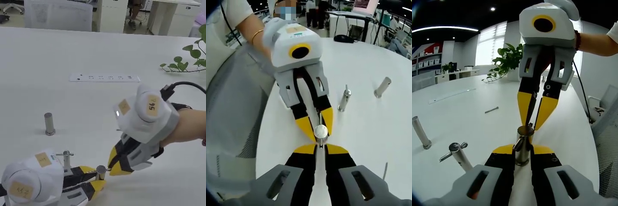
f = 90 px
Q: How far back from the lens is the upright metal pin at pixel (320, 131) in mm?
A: The upright metal pin at pixel (320, 131) appears at a camera distance of 117 mm.
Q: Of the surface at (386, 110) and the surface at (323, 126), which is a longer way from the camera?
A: Of the pair the surface at (386, 110) and the surface at (323, 126), the one farther out is the surface at (386, 110).
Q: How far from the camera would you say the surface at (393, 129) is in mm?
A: Seen from the camera, the surface at (393, 129) lies at a depth of 146 mm.
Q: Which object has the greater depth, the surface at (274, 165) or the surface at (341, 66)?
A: Comparing the surface at (341, 66) and the surface at (274, 165), the more distant object is the surface at (341, 66).
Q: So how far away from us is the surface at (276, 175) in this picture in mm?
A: Measured from the camera, the surface at (276, 175) is 44 mm away.
